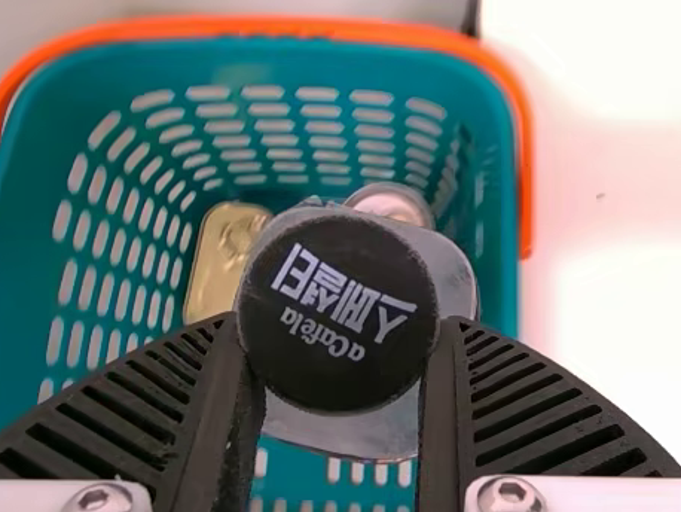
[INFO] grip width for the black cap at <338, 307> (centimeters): 4
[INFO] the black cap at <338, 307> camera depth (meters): 0.11
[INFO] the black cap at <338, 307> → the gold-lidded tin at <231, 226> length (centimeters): 34
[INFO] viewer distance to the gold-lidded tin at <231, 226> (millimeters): 432
